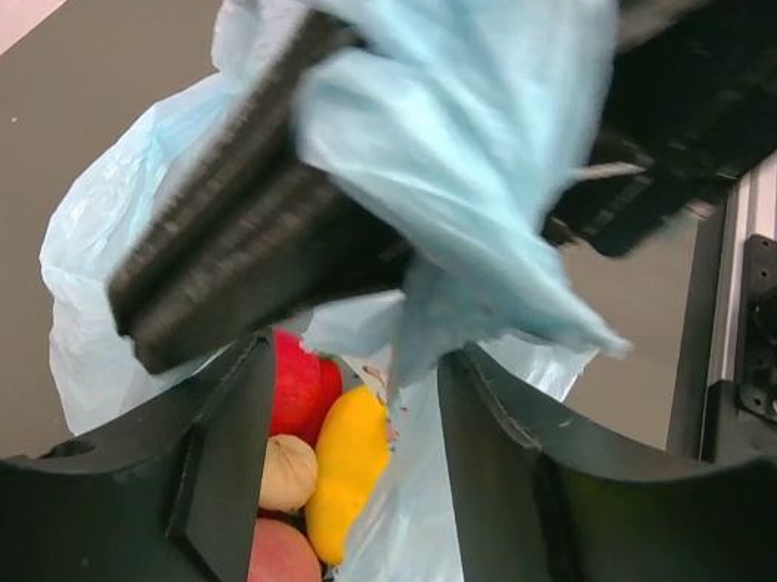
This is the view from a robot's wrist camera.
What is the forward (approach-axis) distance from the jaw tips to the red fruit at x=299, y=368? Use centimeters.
12.2 centimeters.
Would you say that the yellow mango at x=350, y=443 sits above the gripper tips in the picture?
No.
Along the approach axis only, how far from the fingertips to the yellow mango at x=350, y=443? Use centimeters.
7.8 centimeters.
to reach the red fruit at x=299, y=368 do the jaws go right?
No.
